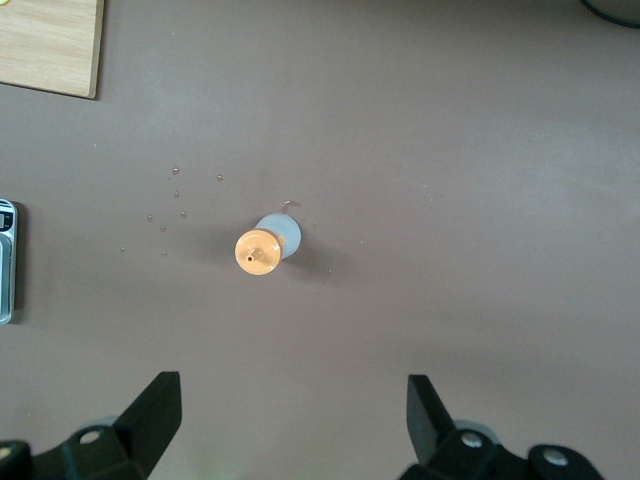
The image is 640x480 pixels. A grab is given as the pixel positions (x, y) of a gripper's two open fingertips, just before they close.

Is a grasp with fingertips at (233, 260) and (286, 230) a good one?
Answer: Yes

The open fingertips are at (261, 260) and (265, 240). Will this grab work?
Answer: No

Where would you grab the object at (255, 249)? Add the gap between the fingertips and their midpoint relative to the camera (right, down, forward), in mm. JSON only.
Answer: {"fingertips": [[240, 226], [281, 272]], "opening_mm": 74, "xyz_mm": [-74, 10, 467]}

